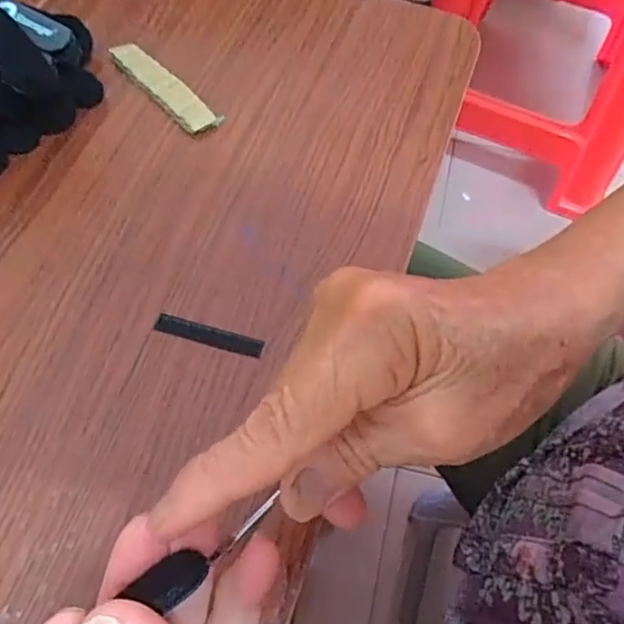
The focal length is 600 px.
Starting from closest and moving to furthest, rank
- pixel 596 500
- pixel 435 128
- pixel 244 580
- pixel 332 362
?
pixel 332 362 → pixel 244 580 → pixel 596 500 → pixel 435 128

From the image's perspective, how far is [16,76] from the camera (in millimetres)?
342

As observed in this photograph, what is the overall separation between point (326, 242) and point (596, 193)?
0.81 m

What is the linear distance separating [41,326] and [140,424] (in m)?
0.07

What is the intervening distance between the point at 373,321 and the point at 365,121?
240 millimetres

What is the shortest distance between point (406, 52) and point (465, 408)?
30.6 cm

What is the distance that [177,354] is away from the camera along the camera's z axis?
0.969 feet

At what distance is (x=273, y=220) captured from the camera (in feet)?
1.09

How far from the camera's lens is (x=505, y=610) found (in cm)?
29.6

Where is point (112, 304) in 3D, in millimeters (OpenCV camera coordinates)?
(-101, -4, 303)

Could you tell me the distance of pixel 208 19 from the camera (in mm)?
396

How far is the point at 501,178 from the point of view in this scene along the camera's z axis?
1.05 m

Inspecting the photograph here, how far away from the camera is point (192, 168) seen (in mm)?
346

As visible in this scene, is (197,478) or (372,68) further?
(372,68)

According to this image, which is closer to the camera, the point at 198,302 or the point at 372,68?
the point at 198,302

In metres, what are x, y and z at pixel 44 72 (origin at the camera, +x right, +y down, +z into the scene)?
(-0.154, -0.138, 0.345)

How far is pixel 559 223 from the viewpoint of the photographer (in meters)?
1.03

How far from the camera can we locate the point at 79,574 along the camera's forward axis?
25.1 cm

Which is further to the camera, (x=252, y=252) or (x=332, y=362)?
(x=252, y=252)

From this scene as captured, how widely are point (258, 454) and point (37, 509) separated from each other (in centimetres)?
15.4

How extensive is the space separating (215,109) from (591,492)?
293mm

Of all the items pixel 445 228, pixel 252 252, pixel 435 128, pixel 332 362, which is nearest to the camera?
pixel 332 362

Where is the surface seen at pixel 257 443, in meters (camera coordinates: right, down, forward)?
(-0.015, 0.036, 0.163)
